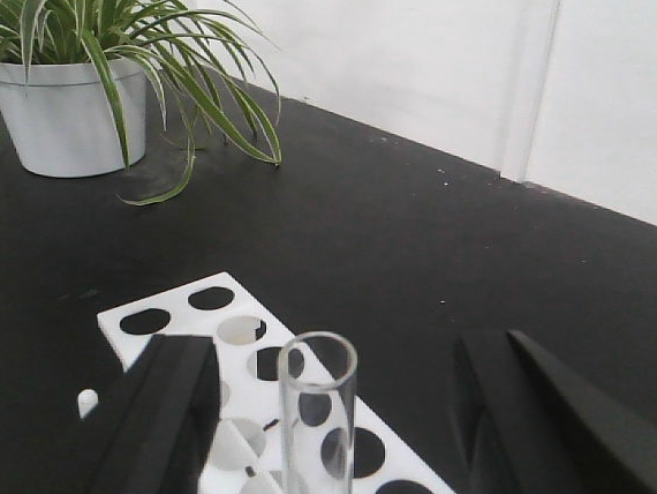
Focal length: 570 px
Question: Please compute the straight-line distance between point (x=211, y=271) and point (x=421, y=450). Give it in millimeters.
Answer: 244

Question: What distance is point (x=211, y=271) from the camera at (millimeters)?
Answer: 498

Question: How far is point (x=369, y=174) from where the picture was taken (millimeters)?
Answer: 712

Question: What's the range from the camera to point (x=421, y=450) (millimeters)?
Answer: 336

Question: i need the depth for point (x=292, y=7)
Give it in millimeters.
Answer: 920

Question: What's the depth to point (x=206, y=344) (millimeters)?
Answer: 111

